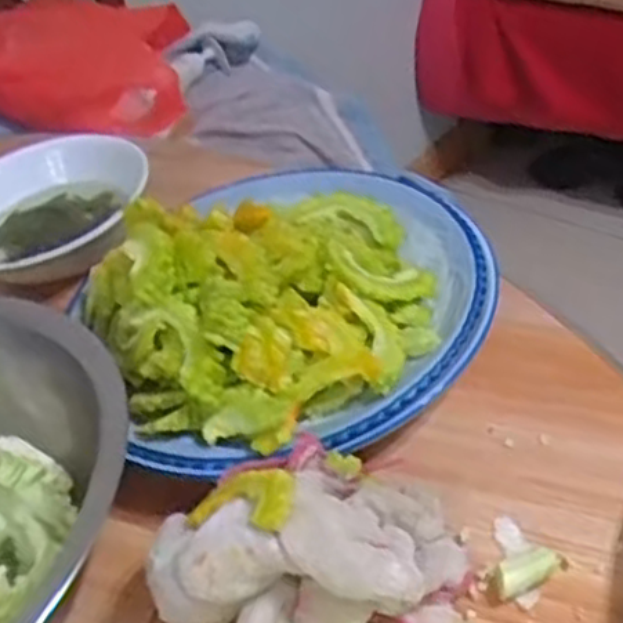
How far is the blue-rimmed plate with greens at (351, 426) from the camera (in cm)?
52.6
